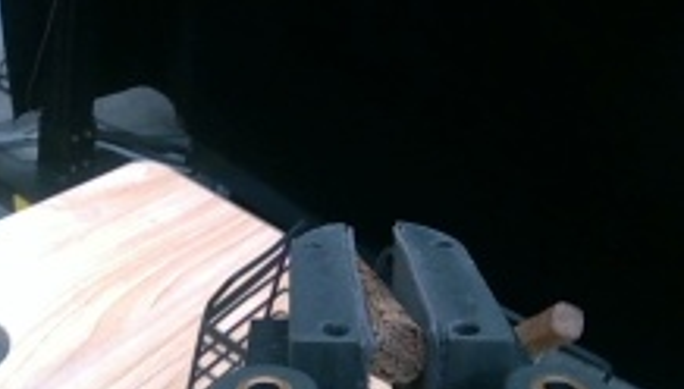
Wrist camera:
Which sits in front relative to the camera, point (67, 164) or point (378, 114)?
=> point (378, 114)
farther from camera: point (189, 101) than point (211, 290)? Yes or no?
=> yes
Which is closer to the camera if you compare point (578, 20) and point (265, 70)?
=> point (578, 20)
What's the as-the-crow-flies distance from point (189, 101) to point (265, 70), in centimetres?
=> 24cm
